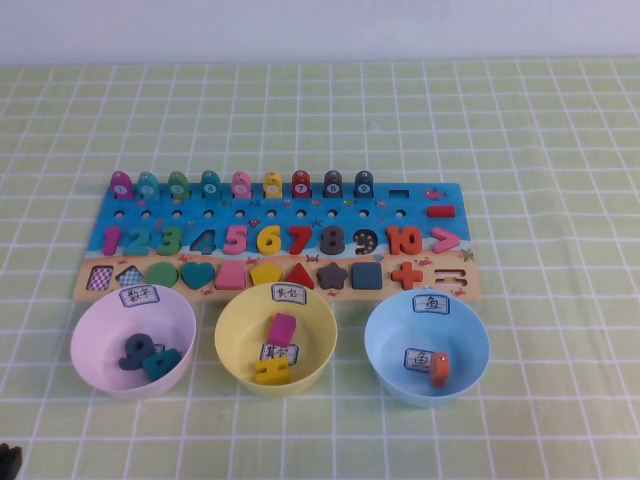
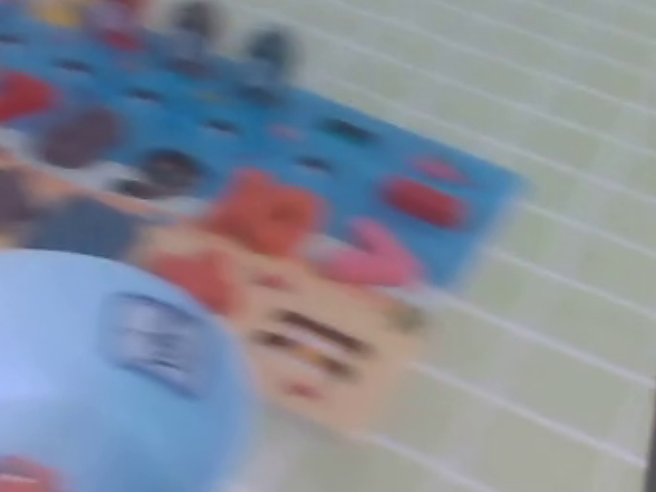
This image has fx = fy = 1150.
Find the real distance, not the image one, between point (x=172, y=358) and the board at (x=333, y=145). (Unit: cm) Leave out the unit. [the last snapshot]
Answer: 16.9
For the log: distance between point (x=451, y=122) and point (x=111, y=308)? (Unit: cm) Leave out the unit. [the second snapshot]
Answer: 22.3
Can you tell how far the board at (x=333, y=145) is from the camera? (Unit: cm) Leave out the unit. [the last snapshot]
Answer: 48.0
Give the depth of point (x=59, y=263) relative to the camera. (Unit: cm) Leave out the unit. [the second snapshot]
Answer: 34.0
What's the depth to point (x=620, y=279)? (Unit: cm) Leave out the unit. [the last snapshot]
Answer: 44.4
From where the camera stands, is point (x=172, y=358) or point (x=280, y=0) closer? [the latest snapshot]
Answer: point (x=172, y=358)
